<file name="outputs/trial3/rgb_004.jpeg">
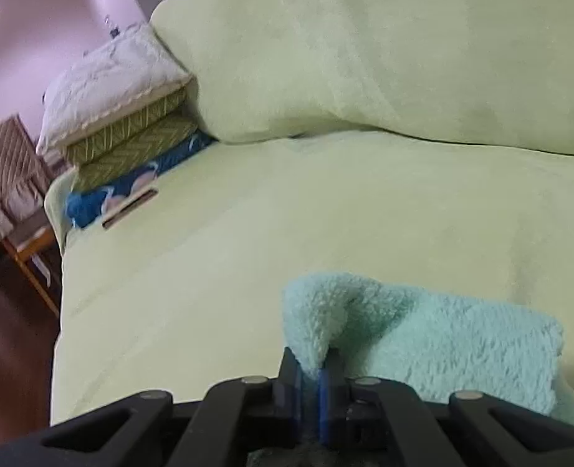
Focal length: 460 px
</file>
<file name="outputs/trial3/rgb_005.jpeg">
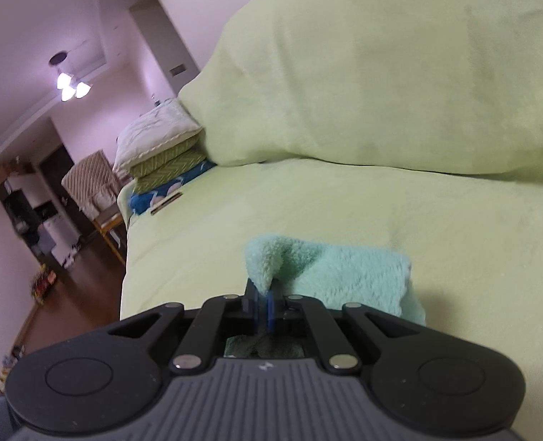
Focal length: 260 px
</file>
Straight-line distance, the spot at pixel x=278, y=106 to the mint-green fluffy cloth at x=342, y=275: 59 cm.
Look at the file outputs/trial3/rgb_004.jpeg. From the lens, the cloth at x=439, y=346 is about 13 cm away.
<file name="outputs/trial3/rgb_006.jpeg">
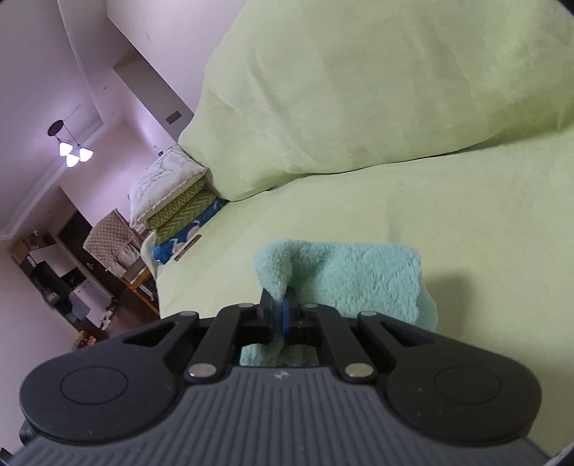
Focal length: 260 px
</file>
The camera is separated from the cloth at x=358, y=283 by 13 cm.
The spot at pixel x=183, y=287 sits 73 cm from the camera.
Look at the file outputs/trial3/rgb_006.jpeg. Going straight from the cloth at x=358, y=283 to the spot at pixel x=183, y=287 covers 70 cm.
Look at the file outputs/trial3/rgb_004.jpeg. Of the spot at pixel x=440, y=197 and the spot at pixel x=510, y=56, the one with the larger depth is the spot at pixel x=440, y=197.
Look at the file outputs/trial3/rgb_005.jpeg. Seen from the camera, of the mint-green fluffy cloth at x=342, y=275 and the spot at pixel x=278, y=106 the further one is the spot at pixel x=278, y=106.
